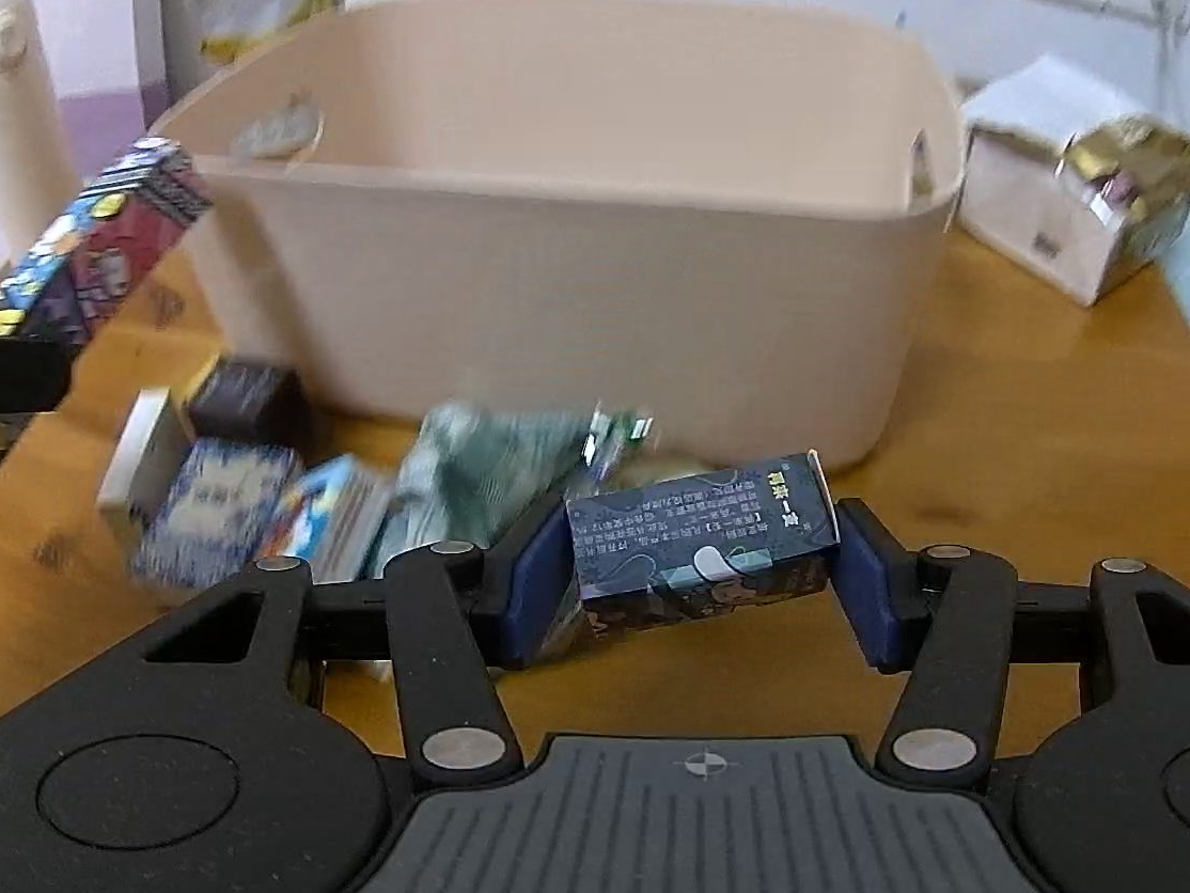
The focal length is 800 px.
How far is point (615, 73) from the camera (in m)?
0.39
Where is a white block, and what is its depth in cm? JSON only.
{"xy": [136, 442], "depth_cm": 23.9}
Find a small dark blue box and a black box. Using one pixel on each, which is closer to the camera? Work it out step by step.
Small dark blue box: pixel (702, 536), depth ≈ 12.4 cm
Black box: pixel (248, 397), depth ≈ 26.2 cm
Depths: 12.4 < 26.2
Closer to the camera: small dark blue box
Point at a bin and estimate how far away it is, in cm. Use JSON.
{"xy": [605, 245], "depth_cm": 21.3}
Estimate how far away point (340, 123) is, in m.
0.38
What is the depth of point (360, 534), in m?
0.22
